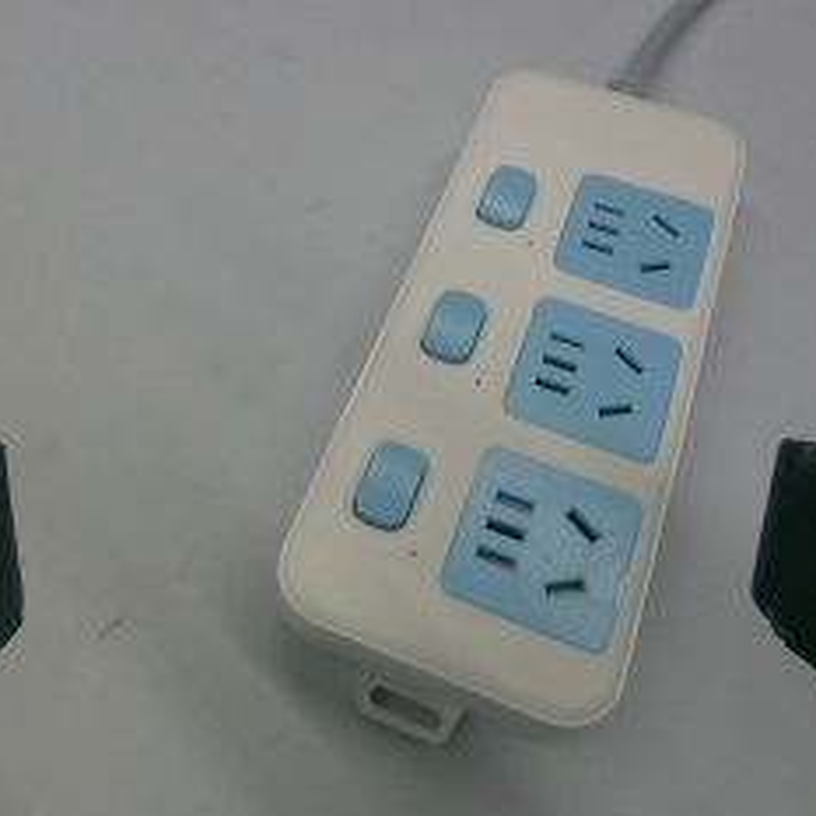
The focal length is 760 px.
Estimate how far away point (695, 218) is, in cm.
18.8
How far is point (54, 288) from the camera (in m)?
0.21
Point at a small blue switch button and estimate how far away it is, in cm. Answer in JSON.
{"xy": [393, 478], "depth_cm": 15.7}
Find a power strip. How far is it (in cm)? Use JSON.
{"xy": [464, 569], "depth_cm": 15.0}
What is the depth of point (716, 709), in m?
0.17
